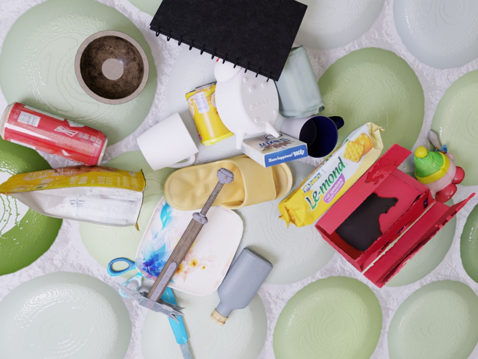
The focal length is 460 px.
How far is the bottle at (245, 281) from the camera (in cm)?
93.9
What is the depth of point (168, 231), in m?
0.896
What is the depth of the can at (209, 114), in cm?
84.3
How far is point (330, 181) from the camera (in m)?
0.841
